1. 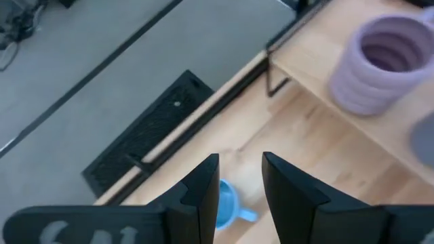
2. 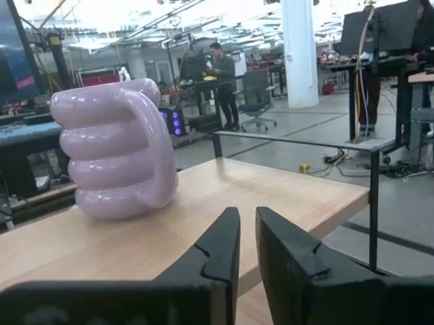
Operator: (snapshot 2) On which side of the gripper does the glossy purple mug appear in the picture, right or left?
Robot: left
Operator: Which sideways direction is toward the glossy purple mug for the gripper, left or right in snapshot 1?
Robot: right
